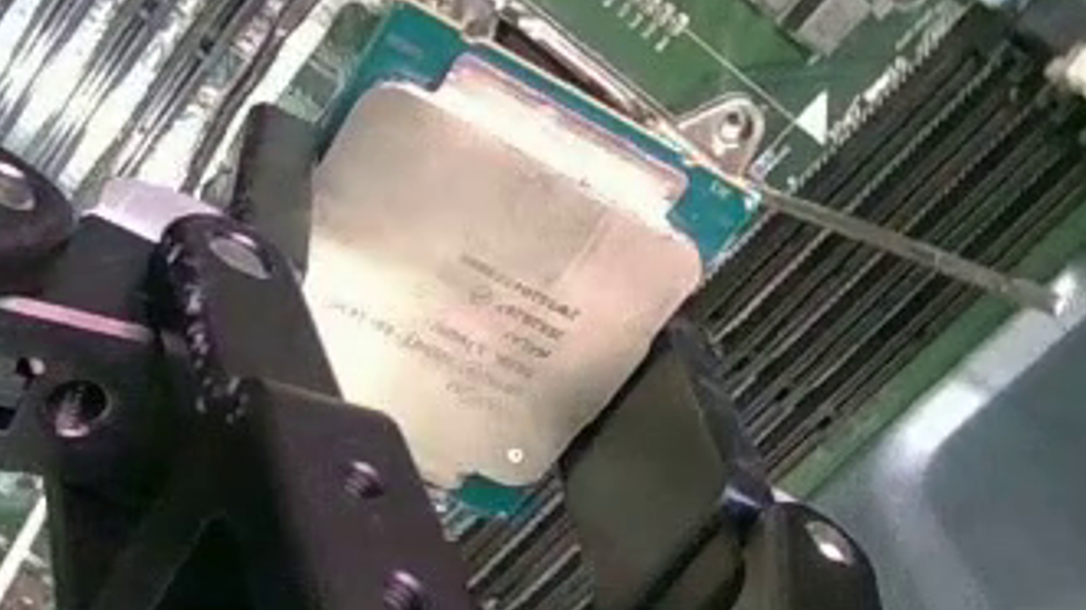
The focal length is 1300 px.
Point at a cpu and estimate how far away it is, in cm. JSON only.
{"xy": [523, 277], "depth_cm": 14.1}
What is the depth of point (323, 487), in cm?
8.3
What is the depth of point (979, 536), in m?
0.212
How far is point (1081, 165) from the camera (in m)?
0.208
